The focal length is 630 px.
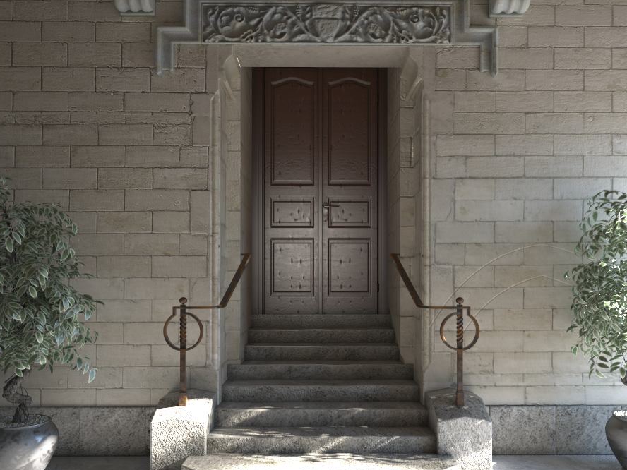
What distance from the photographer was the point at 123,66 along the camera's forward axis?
13.0ft

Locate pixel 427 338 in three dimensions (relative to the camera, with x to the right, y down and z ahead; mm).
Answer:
(707, 641, 3836)

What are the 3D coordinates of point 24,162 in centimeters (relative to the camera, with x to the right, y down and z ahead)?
(-178, -44, 392)

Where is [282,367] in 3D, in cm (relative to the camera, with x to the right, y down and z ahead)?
(-21, 90, 419)

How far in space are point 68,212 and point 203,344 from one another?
3.81 feet

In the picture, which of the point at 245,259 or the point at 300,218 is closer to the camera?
the point at 245,259

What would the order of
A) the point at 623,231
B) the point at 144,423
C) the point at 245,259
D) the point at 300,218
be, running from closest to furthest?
the point at 623,231 < the point at 144,423 < the point at 245,259 < the point at 300,218

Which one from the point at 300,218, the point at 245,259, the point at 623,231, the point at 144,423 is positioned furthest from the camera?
the point at 300,218

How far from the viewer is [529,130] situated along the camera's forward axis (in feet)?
12.9

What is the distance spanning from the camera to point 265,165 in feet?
16.8

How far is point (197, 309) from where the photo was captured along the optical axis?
12.6 feet

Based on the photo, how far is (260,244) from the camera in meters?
5.04

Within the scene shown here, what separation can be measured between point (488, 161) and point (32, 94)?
9.37 feet

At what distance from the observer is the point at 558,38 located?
3965mm

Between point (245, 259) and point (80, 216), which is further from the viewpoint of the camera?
point (245, 259)

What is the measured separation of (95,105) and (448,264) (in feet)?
7.86

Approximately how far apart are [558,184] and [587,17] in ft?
3.47

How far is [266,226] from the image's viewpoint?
5.08 m

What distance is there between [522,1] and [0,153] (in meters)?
3.30

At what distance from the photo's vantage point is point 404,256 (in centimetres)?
426

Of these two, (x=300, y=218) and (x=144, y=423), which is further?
(x=300, y=218)

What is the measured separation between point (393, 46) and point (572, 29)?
1.12 m

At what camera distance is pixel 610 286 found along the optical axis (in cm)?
385
